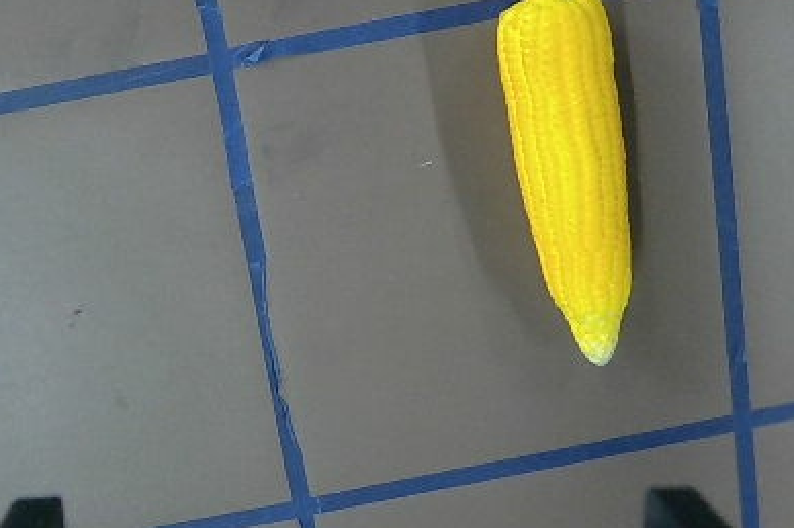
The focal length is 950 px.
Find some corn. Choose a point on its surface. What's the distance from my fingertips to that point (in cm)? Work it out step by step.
Where the fingertips would meet: at (349, 515), depth ≈ 16.0 cm
Corn: at (553, 37), depth ≈ 41.9 cm
Forward = object depth − fingertip depth = 41.9 − 16.0 = 25.9 cm
Right of the fingertips ≈ 11.0 cm
Down from the fingertips ≈ -11.7 cm
Total distance = √(forward² + right² + down²) = √(25.9² + 11.0² + (-11.7)²) = 30.5 cm
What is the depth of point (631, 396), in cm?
50.6
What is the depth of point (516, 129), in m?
0.44
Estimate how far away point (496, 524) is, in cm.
51.9
